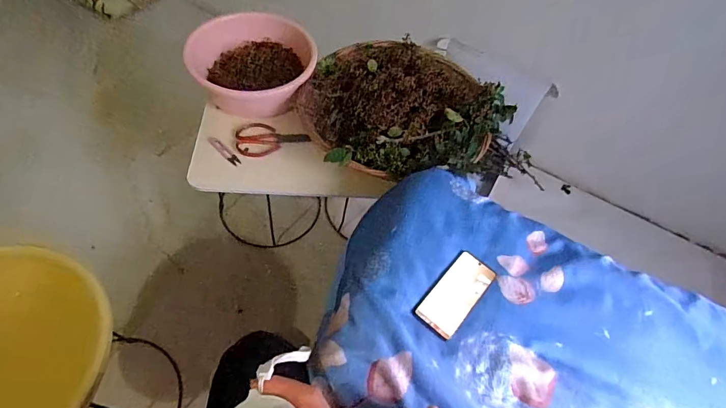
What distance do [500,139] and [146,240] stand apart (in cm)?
126.5

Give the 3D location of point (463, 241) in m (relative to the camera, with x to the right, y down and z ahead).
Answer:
(0.188, 0.071, 0.762)

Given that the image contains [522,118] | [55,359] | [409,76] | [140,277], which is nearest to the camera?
[55,359]

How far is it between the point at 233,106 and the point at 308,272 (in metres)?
0.58

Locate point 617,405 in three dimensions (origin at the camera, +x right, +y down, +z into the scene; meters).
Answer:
(0.392, 0.311, 0.624)

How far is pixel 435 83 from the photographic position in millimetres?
1049

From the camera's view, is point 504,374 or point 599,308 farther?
point 599,308

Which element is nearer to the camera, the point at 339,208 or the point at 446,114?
the point at 446,114

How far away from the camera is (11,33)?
1.60 m

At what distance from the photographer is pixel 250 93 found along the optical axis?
1.02 metres

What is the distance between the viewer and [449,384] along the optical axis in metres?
0.63

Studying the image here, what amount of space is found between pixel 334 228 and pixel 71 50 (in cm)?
137.1

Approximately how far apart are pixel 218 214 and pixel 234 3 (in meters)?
1.13

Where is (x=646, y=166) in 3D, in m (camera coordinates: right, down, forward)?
(1.186, -0.157, 1.697)

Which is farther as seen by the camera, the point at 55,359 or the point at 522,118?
the point at 522,118

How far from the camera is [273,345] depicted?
2.214 feet

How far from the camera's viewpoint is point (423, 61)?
3.455 ft

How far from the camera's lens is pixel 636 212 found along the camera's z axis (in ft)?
5.65

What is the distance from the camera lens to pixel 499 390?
635 mm

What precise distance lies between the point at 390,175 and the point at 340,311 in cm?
32.7

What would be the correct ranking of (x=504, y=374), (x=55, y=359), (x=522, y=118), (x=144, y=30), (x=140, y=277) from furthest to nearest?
(x=144, y=30)
(x=522, y=118)
(x=140, y=277)
(x=55, y=359)
(x=504, y=374)

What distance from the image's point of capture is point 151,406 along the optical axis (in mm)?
1061

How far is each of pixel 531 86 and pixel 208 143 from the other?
3.701 feet
